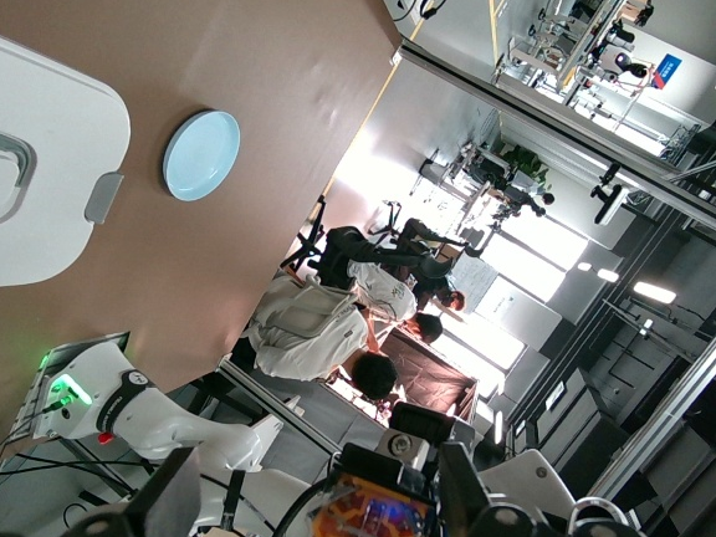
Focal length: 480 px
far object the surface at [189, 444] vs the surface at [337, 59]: the surface at [337, 59]
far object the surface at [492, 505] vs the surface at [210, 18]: the surface at [210, 18]
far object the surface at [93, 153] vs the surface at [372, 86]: the surface at [372, 86]
